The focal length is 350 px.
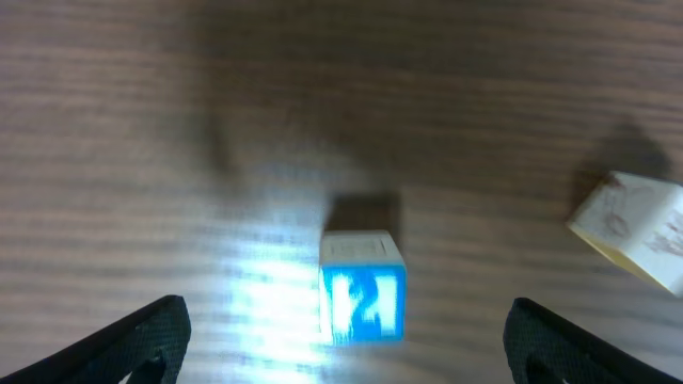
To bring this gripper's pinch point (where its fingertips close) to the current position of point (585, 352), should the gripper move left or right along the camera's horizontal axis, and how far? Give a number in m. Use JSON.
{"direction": "right", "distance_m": 0.047}

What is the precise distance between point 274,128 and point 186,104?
34mm

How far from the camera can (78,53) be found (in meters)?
0.125

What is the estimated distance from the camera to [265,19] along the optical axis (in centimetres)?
12.6

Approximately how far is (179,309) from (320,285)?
4.4cm

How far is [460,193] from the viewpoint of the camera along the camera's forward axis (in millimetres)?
145

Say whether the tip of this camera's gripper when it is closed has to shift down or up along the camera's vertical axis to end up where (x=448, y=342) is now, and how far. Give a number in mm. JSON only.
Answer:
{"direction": "down", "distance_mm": 37}

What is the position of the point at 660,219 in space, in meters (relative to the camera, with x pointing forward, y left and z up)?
(0.121, -0.112, -0.009)

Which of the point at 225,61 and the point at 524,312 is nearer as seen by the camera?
the point at 524,312

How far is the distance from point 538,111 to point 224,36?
12.6 cm

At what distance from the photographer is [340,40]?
12.9 centimetres

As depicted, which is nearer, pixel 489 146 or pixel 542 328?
pixel 542 328

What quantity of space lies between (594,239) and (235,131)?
0.151 metres

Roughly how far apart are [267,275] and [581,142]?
143 mm

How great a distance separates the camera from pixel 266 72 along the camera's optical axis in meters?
0.130

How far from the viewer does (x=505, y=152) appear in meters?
0.142

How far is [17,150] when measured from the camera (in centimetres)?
13.1

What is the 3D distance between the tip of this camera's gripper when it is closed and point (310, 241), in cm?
5.4

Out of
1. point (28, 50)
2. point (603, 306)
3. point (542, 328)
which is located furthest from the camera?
point (603, 306)

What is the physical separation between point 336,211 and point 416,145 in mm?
42

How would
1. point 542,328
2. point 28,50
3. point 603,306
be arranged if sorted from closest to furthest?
point 542,328 → point 28,50 → point 603,306

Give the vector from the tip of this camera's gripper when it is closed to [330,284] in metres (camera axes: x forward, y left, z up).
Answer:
(0.021, 0.004, 0.003)

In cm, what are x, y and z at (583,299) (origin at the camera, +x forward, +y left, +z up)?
(16.1, -11.2, -5.0)

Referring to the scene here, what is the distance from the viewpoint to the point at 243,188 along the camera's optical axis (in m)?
0.139

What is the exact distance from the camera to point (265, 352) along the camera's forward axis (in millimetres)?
156

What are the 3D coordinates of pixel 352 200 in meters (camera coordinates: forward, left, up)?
(0.143, -0.004, -0.003)

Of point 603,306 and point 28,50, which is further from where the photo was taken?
point 603,306
